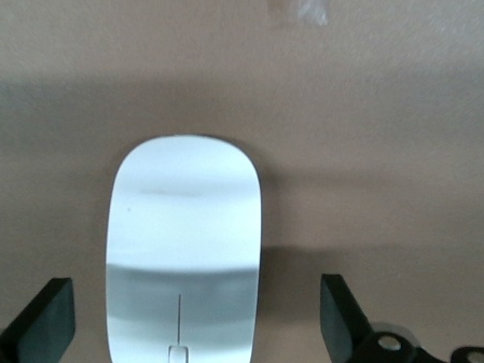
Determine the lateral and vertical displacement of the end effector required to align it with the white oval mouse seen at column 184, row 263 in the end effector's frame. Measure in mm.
Left: 5 millimeters; up: 10 millimeters.
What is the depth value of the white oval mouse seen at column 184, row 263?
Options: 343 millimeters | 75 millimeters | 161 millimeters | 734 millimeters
161 millimeters
